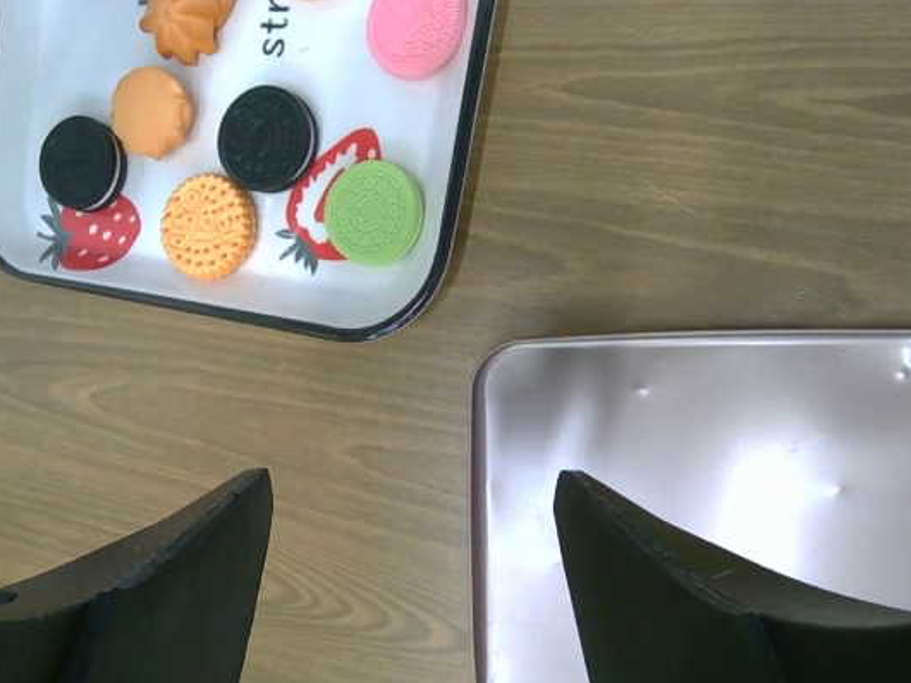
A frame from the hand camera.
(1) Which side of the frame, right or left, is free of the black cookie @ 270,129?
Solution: right
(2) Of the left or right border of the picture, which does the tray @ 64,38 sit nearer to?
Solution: left
